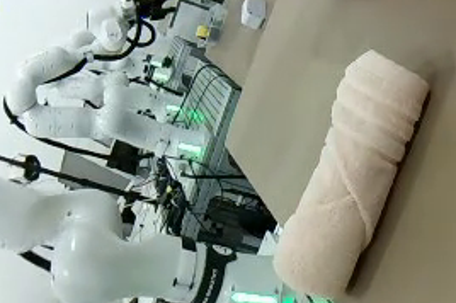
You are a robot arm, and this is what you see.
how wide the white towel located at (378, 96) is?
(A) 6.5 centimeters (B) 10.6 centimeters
(A) 6.5 centimeters
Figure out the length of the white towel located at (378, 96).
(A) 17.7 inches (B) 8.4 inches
(B) 8.4 inches
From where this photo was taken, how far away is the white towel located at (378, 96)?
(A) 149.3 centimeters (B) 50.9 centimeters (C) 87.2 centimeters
(B) 50.9 centimeters
